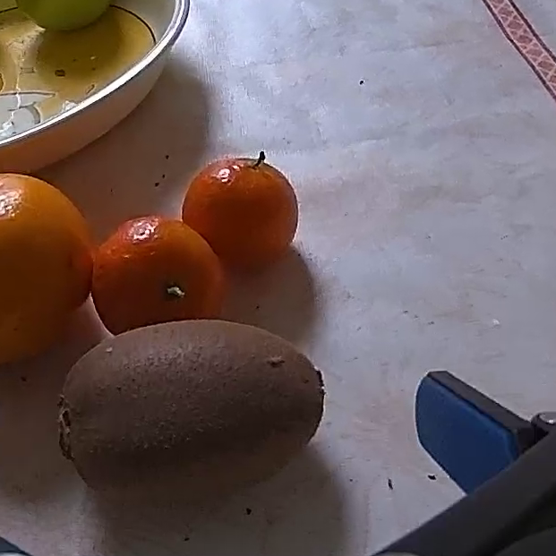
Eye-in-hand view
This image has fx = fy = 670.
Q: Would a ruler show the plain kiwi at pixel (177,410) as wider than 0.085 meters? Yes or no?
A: No
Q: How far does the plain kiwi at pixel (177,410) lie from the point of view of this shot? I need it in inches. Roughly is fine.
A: 6 inches
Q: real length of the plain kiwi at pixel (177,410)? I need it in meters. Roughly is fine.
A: 0.06 meters
